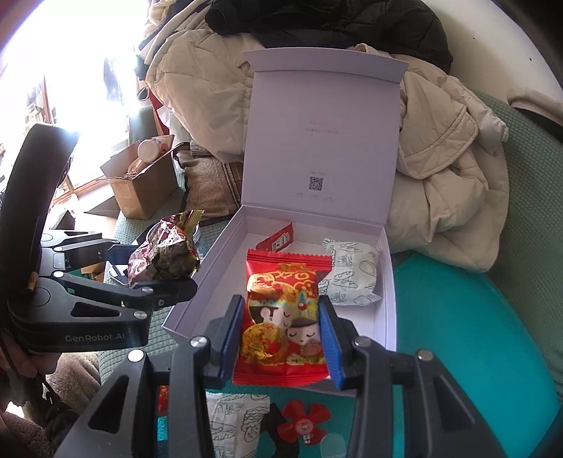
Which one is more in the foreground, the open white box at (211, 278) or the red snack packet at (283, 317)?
the red snack packet
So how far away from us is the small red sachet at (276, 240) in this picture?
30.9 cm
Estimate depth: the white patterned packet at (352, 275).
24.0 cm
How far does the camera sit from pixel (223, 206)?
38.6 cm
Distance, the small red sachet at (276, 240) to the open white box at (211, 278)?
10.6 cm
